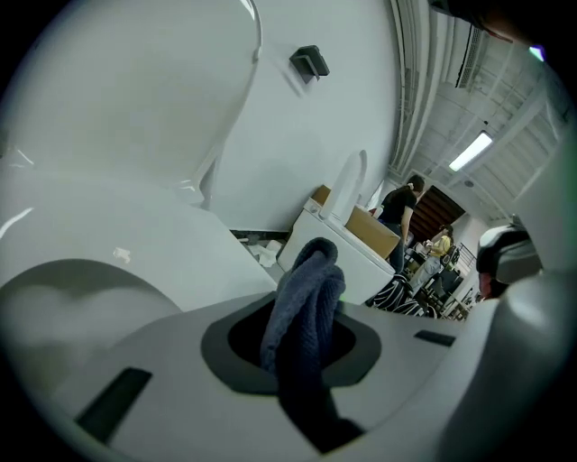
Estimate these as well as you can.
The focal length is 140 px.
From the camera, how far is pixel x=352, y=261 (centimeters)?

about 66.1 cm

Which is farther away in this picture, pixel x=187, y=280 or pixel x=368, y=266?

pixel x=368, y=266

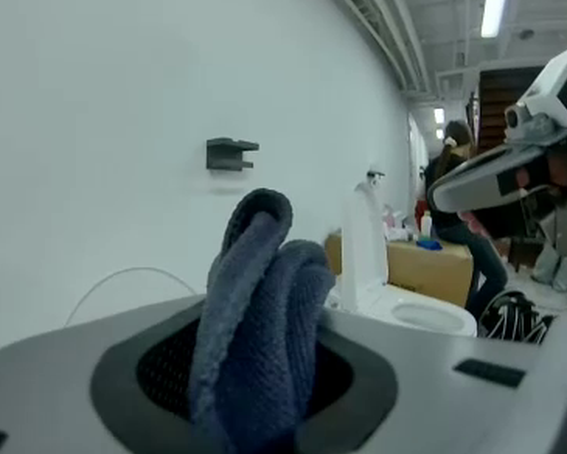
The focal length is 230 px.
From the camera, how far is pixel x=115, y=145 (centimeters)?

about 47.5 cm

Which is farther away in this picture, pixel x=373, y=204 or pixel x=364, y=90?

pixel x=364, y=90

